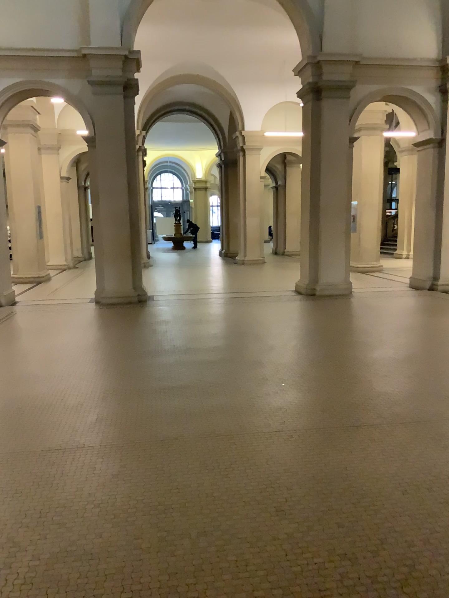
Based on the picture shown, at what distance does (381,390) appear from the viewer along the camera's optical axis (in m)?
4.38

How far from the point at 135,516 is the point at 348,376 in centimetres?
272

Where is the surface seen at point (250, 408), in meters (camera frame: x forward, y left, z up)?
(4.07, -0.22, -0.96)

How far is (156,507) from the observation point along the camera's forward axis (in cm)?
269

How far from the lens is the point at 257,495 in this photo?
9.20ft

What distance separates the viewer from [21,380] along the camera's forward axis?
187 inches

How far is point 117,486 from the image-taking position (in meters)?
2.91

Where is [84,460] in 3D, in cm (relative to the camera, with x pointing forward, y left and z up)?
(323, 91, -109)

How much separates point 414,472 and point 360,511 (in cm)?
59

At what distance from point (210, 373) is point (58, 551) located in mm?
2649

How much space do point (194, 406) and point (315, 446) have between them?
115 centimetres

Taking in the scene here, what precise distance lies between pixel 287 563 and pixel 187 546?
0.48 metres

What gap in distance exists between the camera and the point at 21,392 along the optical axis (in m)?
4.45

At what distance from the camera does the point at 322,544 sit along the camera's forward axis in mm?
2377

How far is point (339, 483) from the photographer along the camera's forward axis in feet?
9.55

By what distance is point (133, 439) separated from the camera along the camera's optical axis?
11.6 feet

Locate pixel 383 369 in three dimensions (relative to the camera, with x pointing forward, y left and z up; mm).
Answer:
(4871, -1570, -753)
